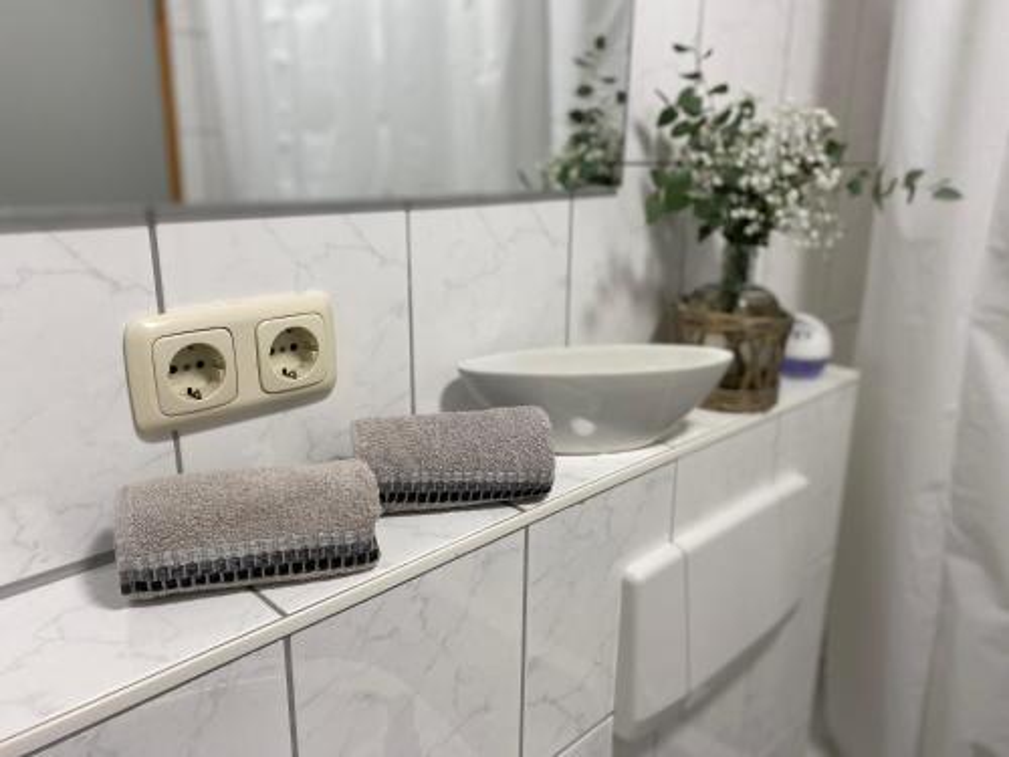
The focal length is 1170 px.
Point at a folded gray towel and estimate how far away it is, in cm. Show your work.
Location: (245, 527)
Opposite edges: (116, 544), (380, 511)
Size in the image = √((380 - 116)² + (544 - 511)²) = 266 px
Actual size ≈ 18.0 cm
Depth = focal length × actual size / size in the image = 1170 × 18.0 / 266 = 79.2 cm
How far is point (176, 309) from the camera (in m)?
0.834
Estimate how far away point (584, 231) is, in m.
1.106
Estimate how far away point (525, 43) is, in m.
1.150
